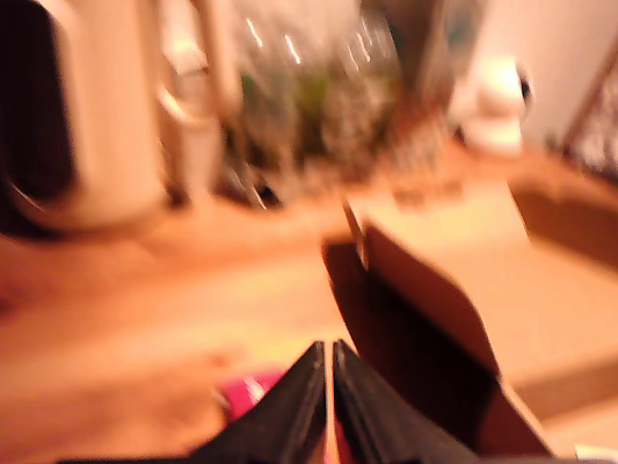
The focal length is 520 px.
Of the spot at (31, 218) and the spot at (385, 457), the lower depth value goes to the spot at (385, 457).
Of the spot at (306, 171) and the spot at (129, 295), the lower depth value goes to the spot at (129, 295).
Of the spot at (126, 180) and the spot at (46, 355), the lower depth value goes to the spot at (46, 355).
The spot at (235, 323) appears at a camera distance of 41.8 cm.
